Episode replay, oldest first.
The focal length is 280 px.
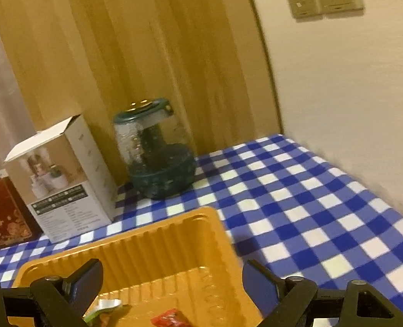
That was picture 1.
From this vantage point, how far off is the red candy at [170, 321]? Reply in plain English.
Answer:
Maybe 25.0cm.
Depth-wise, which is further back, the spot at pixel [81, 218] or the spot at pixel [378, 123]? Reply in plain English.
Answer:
The spot at pixel [81, 218].
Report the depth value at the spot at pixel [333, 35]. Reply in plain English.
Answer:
It's about 34.9cm away.
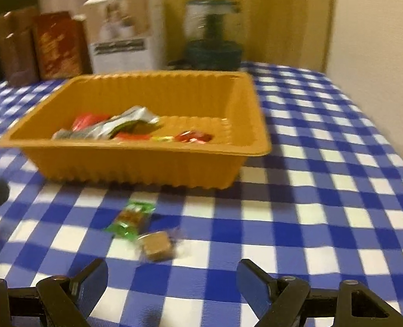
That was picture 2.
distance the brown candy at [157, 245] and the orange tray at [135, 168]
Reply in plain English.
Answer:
Around 8.8cm.
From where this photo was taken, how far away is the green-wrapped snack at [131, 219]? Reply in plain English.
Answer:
Somewhere near 23.5cm.
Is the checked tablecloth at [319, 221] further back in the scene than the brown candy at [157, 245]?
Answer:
Yes
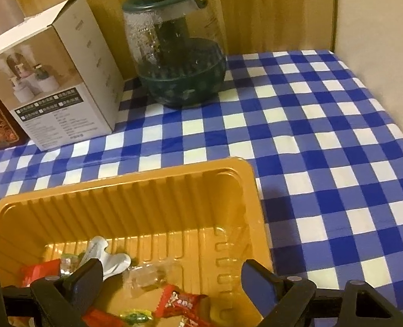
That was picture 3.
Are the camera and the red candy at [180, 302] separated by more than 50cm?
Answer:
No
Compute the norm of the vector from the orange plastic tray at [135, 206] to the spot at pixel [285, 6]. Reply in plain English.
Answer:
39.6cm
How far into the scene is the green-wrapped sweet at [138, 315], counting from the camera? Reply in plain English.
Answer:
21.4cm from the camera.
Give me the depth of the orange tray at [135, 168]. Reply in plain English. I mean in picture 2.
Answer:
About 27.1cm from the camera.
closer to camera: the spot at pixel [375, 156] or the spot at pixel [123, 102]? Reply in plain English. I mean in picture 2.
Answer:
The spot at pixel [375, 156] is closer to the camera.
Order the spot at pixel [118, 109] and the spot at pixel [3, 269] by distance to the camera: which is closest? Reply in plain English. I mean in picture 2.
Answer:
The spot at pixel [3, 269] is closer.
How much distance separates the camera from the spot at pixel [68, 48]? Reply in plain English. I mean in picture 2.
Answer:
Depth: 55.0cm.
